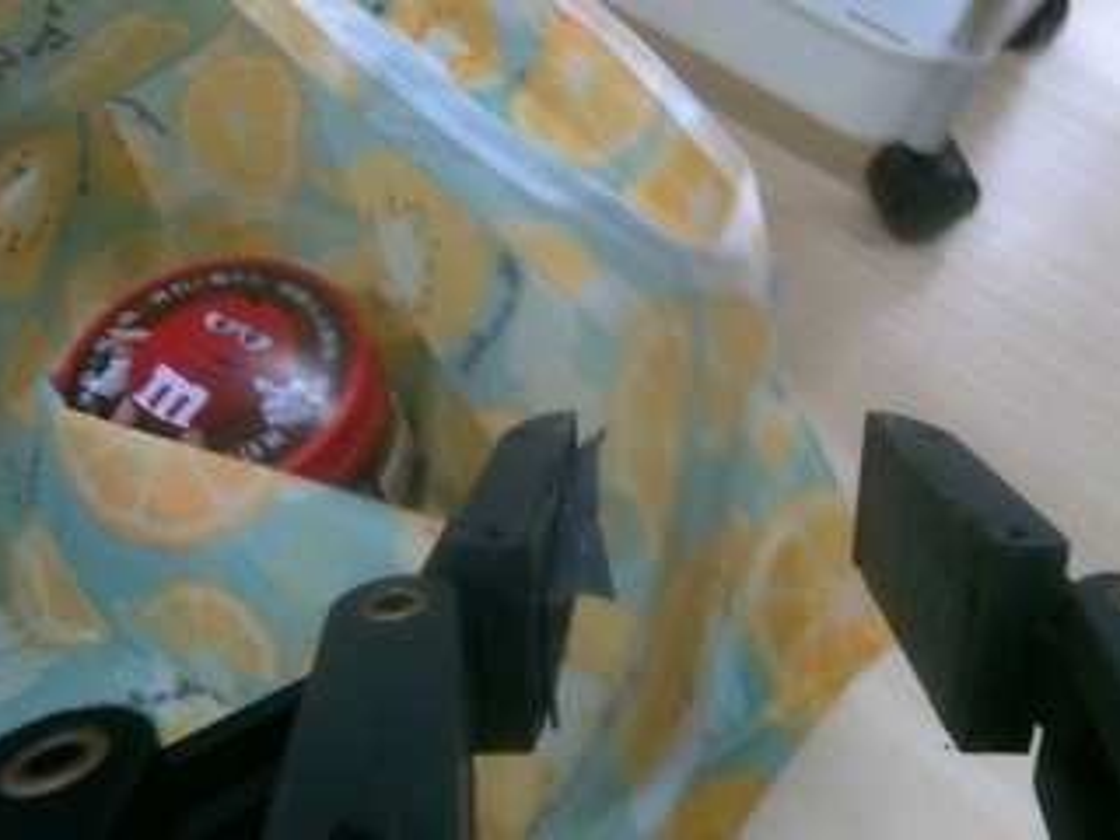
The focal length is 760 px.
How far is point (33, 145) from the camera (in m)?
0.201
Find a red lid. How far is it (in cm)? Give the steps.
Position in the image: (225, 358)
Edges: (101, 314), (387, 396)
Size in the image = √((387 - 101)² + (396 - 314)²) = 298 px
Real size ≈ 6.6 cm
Depth = focal length · real size / size in the image = 760 · 6.6 / 298 = 16.8 cm
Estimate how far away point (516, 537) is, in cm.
7.1
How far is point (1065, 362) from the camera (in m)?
0.270
